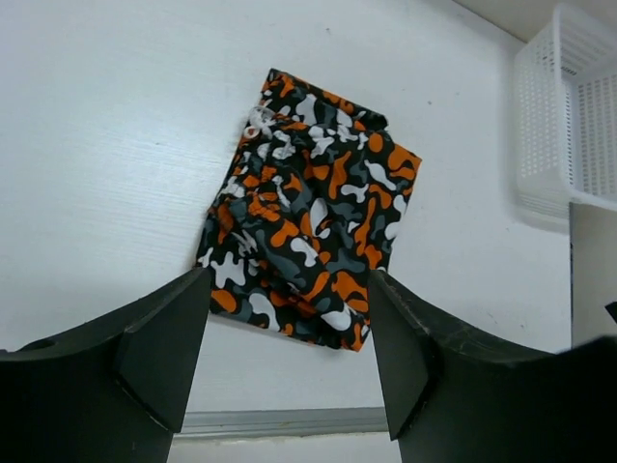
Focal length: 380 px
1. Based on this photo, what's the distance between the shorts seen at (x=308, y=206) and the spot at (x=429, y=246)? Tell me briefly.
~22.9 cm
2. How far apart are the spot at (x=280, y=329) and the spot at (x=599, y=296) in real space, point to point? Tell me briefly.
Around 69.3 cm, point to point.
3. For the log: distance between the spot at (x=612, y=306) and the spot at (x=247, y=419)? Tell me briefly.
About 41.7 cm apart.
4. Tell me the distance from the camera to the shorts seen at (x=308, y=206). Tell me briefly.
Depth: 47.8 cm.
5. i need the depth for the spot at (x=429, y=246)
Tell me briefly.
59.5 cm.
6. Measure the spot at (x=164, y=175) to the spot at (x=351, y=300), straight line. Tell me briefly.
About 27.0 cm, straight-line.
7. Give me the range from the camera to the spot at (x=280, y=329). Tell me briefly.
44.4 cm from the camera.
